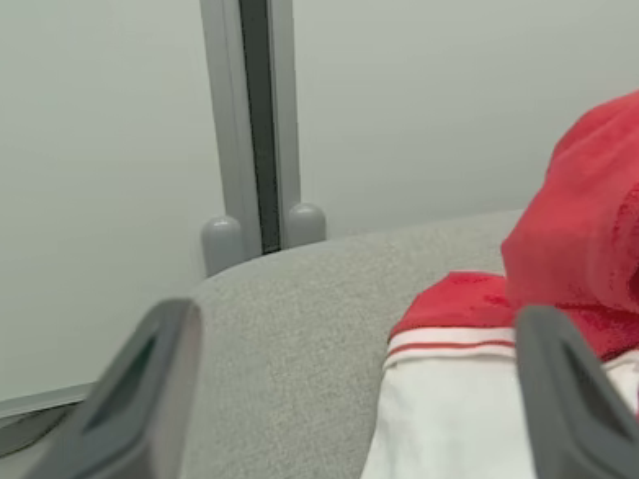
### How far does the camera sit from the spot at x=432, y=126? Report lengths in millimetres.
Its depth is about 770 millimetres.

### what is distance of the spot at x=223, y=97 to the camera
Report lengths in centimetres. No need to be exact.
About 71 centimetres.

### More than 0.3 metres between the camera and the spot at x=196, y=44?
yes

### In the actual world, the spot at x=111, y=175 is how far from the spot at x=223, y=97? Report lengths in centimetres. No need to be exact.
Estimated: 12 centimetres.

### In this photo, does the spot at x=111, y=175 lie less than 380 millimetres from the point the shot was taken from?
no

